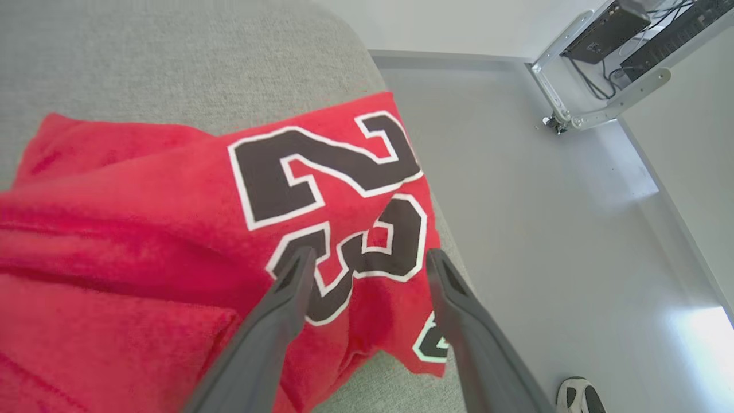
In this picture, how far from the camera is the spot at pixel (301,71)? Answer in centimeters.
25.4

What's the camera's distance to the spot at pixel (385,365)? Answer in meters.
0.171

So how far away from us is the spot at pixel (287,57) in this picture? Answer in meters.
0.258

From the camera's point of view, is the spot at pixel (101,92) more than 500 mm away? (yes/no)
no

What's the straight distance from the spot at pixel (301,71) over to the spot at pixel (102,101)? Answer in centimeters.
14.7

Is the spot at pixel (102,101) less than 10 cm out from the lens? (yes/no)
no

